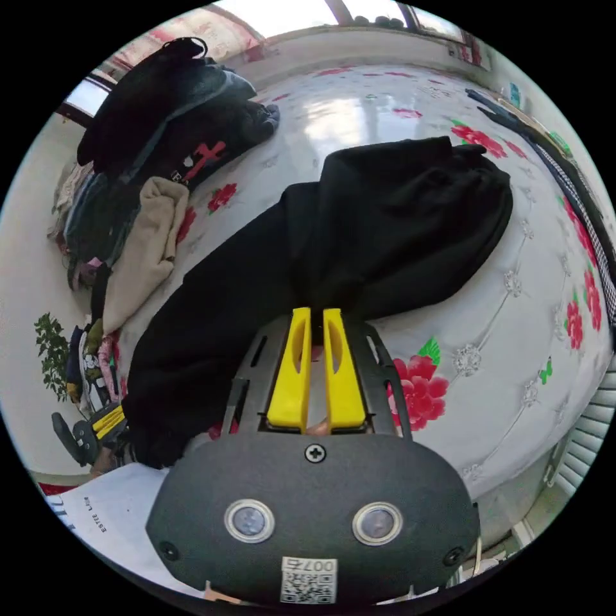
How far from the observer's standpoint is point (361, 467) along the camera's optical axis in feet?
0.129

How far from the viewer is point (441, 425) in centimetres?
12.6

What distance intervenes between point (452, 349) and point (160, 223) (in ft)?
1.989

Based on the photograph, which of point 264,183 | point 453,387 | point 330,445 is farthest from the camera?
point 264,183

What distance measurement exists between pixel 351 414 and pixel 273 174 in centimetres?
37.3

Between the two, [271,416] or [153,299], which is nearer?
[271,416]

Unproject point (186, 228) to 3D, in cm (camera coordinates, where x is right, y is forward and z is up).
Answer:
(-29.3, 34.1, 20.1)

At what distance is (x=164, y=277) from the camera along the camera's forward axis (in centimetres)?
32.9

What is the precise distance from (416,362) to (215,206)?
44.0 cm

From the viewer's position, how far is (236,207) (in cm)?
28.5

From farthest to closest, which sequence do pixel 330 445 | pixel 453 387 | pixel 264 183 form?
pixel 264 183 > pixel 453 387 > pixel 330 445

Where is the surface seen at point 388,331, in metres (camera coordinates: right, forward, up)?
(0.077, 0.163, -0.017)

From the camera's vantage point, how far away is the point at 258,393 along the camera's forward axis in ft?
0.223

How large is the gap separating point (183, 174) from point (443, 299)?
620 millimetres

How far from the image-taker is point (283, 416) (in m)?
0.060

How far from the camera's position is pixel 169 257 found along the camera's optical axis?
12.93 inches

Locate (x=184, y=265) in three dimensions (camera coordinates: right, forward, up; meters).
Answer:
(-0.257, 0.311, 0.098)

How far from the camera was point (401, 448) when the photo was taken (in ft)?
0.140

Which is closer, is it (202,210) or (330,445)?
(330,445)

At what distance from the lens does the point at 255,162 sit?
30.4 cm

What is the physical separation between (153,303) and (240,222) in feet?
0.990

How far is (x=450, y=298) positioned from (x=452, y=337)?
0.040 metres

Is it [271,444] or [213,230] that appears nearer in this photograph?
[271,444]
